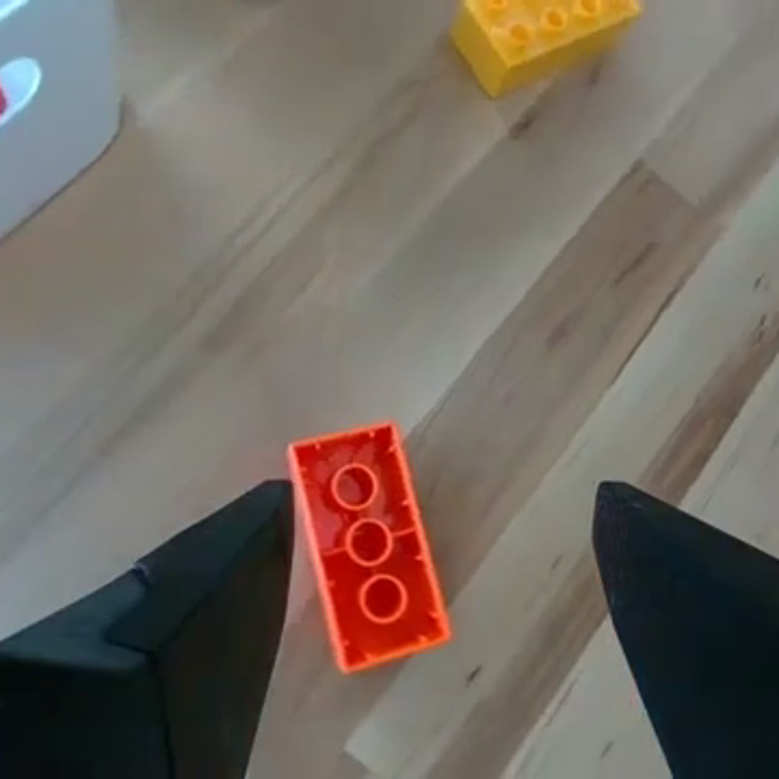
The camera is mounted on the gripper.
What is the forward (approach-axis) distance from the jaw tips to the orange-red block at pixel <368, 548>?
Along the gripper's pointing direction, the orange-red block at pixel <368, 548> lies ahead of the fingertips by 7.5 centimetres.

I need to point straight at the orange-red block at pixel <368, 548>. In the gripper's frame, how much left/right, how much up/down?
To center the orange-red block at pixel <368, 548> on the tool axis, the gripper moves 1.7 centimetres left and 5.3 centimetres down.

